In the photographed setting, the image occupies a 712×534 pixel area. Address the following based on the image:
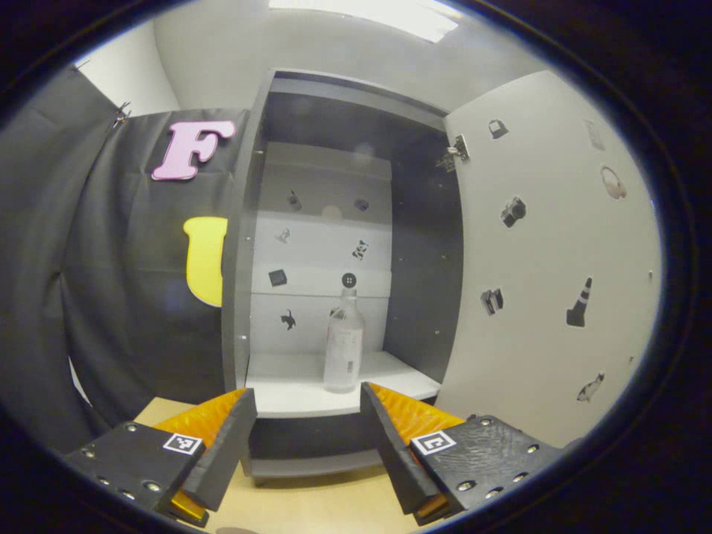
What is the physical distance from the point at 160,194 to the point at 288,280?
1.898 ft

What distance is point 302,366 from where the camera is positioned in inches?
18.39

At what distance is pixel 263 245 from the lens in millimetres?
521

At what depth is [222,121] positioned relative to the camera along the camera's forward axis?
0.66 meters

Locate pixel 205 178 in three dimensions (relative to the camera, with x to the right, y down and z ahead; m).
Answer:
(-0.494, -0.353, 0.630)

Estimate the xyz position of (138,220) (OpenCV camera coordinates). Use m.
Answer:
(-0.695, -0.184, 0.514)

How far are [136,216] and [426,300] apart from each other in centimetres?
90.2

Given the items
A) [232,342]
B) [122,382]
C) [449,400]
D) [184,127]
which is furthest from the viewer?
[184,127]

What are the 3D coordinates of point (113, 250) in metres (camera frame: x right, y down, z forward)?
(-0.769, -0.070, 0.460)

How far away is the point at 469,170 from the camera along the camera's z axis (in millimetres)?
358

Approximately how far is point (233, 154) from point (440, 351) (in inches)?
36.07

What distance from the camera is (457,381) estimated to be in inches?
13.56

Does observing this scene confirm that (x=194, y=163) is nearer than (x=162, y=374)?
No

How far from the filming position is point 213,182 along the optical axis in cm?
64.2

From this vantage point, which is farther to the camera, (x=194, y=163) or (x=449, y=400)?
(x=194, y=163)

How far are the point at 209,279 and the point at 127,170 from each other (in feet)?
2.01

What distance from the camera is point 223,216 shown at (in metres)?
0.65

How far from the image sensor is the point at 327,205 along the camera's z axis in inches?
23.10

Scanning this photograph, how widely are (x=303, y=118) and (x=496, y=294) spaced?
512mm

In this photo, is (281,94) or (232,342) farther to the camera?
(281,94)

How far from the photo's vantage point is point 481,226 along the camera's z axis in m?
0.35

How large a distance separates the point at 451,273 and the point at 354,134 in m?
0.41

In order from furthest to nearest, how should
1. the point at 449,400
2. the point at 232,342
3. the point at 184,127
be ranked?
the point at 184,127
the point at 449,400
the point at 232,342
